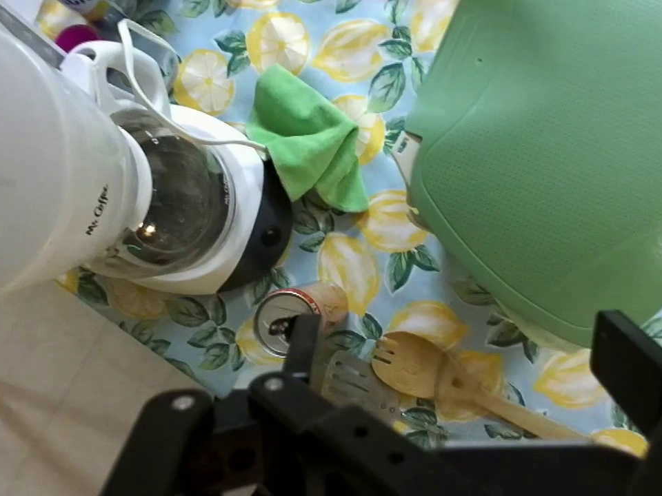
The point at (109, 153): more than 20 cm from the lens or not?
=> yes
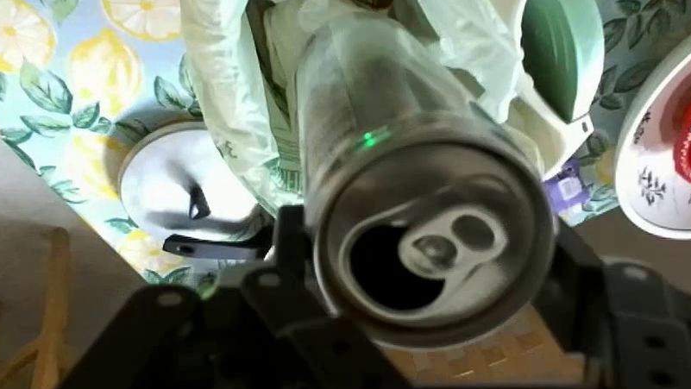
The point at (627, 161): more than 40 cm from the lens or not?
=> yes
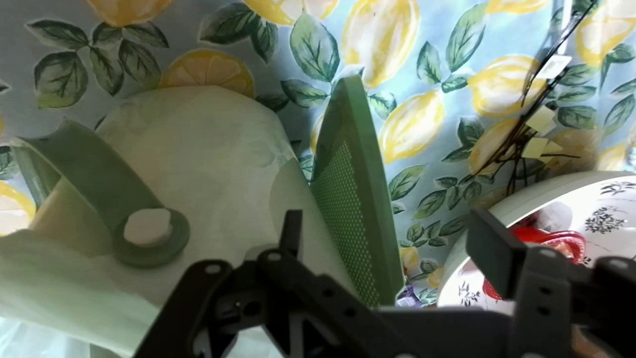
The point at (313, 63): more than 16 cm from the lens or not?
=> yes
